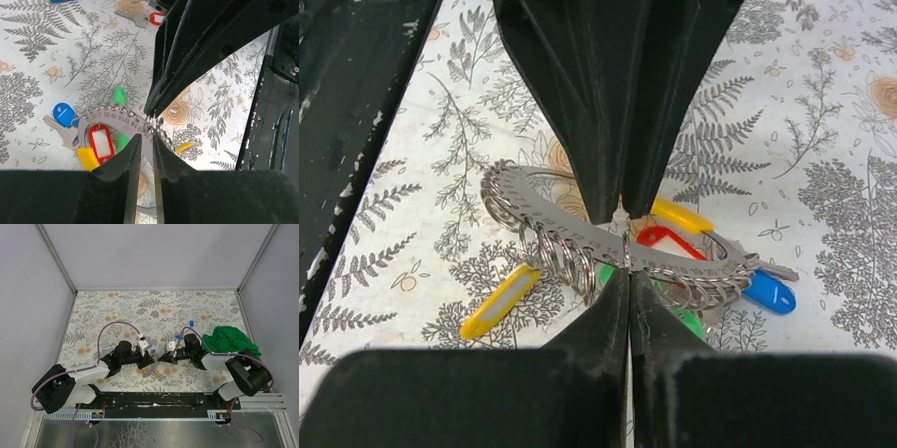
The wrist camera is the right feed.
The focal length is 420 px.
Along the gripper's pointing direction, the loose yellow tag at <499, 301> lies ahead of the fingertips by 0.014 metres.
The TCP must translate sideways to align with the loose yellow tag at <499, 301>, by 0.059 metres left.
